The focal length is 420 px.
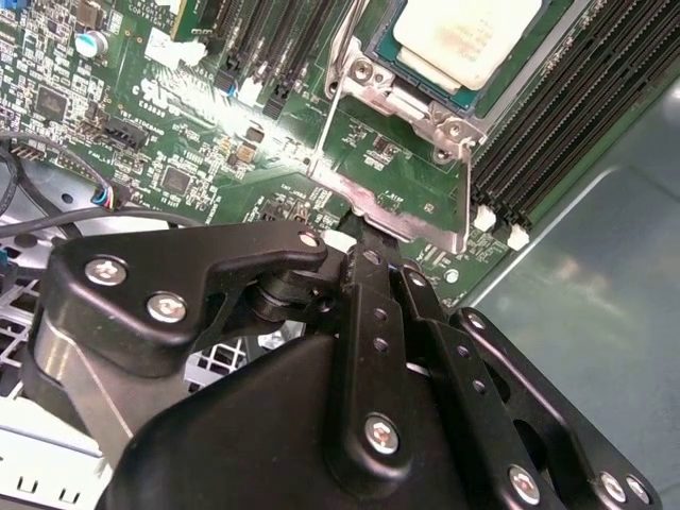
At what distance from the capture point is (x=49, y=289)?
6.7 cm

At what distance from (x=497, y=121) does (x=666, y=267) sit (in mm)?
105

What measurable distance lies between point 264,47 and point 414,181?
8.7 centimetres

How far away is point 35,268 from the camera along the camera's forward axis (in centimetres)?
22.0

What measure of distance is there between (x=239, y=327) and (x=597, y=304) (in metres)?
0.199

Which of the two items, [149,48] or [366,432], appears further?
[149,48]

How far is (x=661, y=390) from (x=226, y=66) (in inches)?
12.53

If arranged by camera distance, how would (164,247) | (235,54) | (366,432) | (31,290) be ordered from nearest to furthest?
1. (366,432)
2. (164,247)
3. (235,54)
4. (31,290)

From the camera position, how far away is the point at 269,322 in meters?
0.109

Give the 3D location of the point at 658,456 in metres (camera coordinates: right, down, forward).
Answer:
(0.242, 0.153, 0.315)

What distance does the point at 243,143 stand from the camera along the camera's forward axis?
187 millimetres

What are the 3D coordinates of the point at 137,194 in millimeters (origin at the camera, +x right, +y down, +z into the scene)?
(-97, -28, 203)

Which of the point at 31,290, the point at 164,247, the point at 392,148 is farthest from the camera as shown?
the point at 31,290

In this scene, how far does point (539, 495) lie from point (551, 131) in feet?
0.527

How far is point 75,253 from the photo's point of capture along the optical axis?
7.0cm

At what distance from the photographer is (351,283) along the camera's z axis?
0.106m

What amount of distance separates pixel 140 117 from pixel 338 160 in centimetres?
8.8

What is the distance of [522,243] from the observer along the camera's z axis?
195 mm

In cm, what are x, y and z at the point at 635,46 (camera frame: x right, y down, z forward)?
(11.7, -8.1, 16.3)

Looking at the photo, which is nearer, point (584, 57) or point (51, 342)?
point (51, 342)

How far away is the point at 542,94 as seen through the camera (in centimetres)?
17.4

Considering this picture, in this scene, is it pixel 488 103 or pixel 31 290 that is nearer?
pixel 488 103

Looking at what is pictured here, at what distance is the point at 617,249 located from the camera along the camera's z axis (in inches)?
7.15
